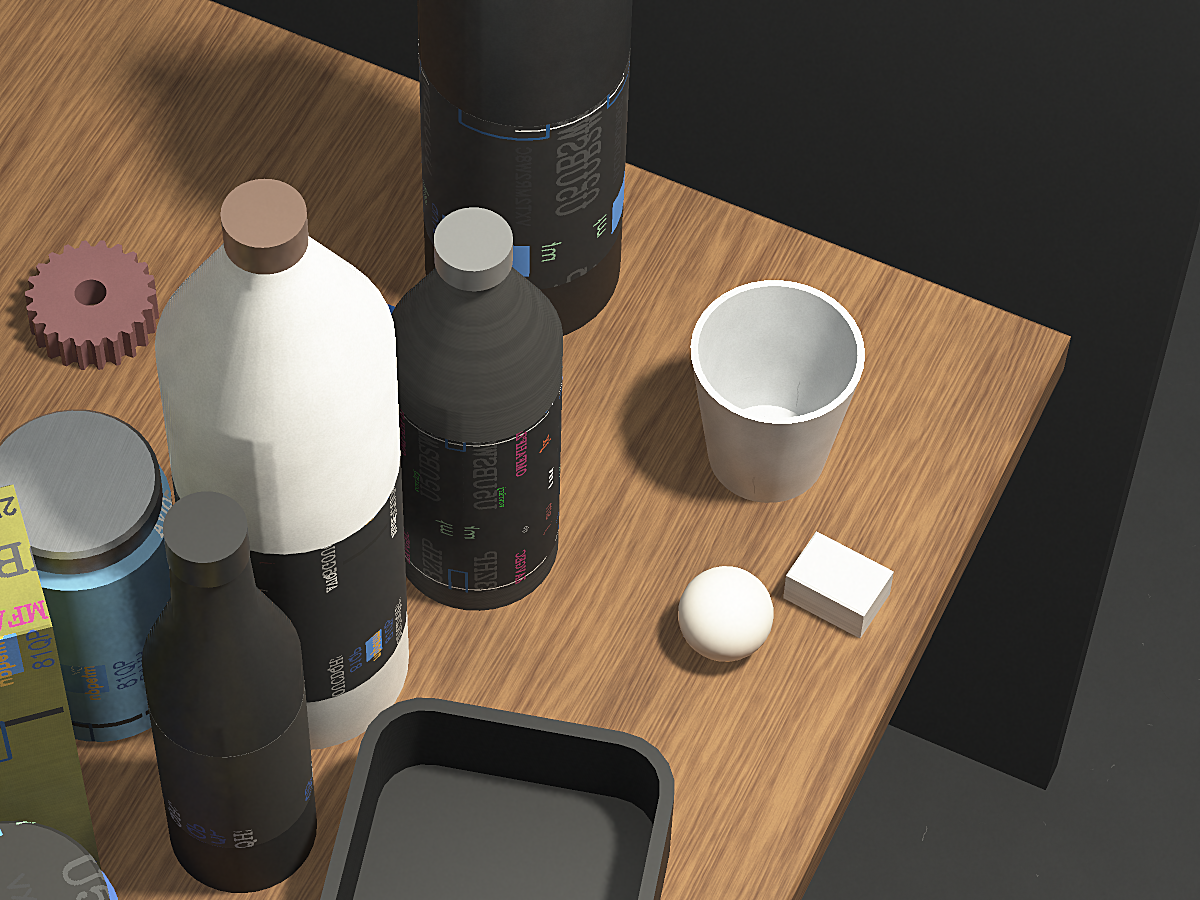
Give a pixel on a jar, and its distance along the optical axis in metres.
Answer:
[94,556], 1.414 metres

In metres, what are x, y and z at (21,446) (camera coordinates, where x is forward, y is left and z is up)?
(1.437, 0.224, 0.001)

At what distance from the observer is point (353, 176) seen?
5.563ft

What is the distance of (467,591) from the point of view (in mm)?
1559

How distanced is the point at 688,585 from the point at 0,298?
13.57 inches

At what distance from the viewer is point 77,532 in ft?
4.65

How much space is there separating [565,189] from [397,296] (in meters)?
0.13

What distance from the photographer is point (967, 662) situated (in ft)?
7.55

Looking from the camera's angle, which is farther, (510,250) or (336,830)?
(336,830)

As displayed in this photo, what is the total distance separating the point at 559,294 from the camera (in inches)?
63.85

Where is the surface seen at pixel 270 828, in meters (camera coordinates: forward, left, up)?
(1.458, 0.129, -0.148)

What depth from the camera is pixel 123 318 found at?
162.7 cm

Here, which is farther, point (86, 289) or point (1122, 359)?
point (1122, 359)

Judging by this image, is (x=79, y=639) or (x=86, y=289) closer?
(x=79, y=639)

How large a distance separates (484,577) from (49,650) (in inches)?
10.50

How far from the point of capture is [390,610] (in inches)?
58.42

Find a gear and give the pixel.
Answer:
(100,322)

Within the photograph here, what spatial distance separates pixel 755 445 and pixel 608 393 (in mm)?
103

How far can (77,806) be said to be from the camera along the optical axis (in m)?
1.43
